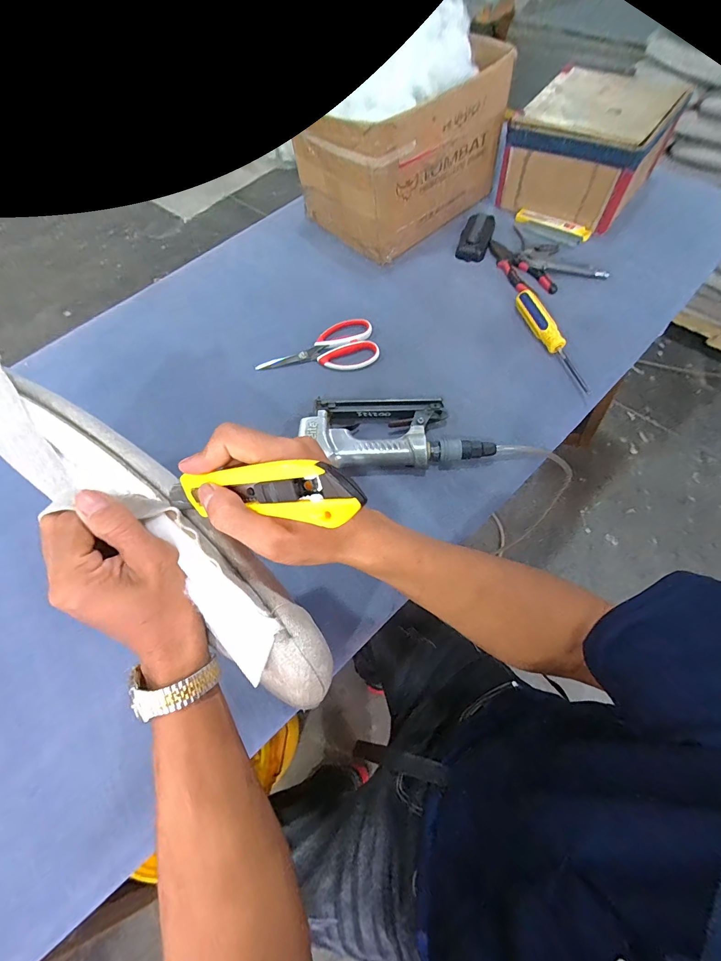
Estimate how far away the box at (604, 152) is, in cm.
64.1
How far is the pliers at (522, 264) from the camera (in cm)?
62.5
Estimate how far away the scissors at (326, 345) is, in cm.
58.4
